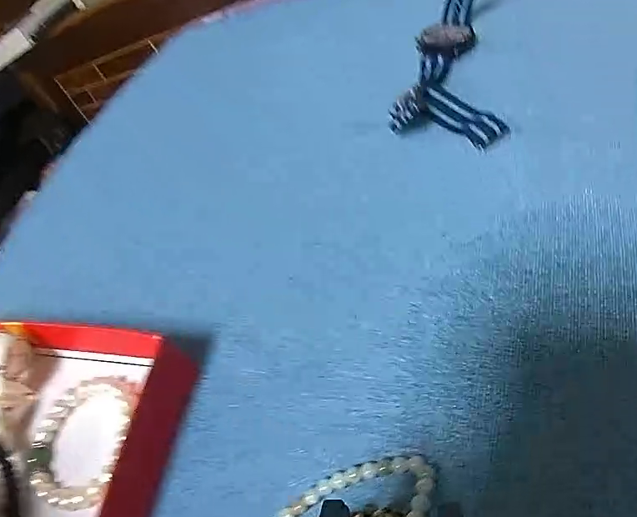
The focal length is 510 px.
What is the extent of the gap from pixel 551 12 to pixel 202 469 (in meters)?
0.39

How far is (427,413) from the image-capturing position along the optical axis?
169mm

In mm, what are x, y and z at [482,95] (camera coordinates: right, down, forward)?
(93, -102, 288)

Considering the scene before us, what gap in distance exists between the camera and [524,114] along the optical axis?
0.26 m

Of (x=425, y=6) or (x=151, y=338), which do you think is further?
(x=425, y=6)

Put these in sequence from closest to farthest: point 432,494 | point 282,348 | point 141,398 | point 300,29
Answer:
point 432,494 → point 141,398 → point 282,348 → point 300,29

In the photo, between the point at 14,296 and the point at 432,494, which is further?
the point at 14,296

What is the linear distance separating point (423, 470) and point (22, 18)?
119.9cm

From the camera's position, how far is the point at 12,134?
106.0 centimetres

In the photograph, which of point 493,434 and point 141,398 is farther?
point 141,398

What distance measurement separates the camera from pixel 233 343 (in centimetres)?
22.6

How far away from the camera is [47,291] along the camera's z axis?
0.33 metres

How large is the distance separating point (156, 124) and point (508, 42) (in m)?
0.29

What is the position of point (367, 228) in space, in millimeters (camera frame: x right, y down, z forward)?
(23, -14, 242)

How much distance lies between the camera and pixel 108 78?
974 millimetres

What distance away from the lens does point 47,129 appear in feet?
3.69

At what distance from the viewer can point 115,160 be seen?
0.42 meters

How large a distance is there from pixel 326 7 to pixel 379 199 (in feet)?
1.06

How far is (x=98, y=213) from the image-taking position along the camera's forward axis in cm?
36.8

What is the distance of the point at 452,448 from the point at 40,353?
0.24 m

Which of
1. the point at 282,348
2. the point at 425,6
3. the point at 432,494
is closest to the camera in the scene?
the point at 432,494

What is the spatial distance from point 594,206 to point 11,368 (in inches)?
11.69

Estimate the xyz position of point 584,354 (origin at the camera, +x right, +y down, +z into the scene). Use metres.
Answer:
(0.094, 0.031, 0.161)
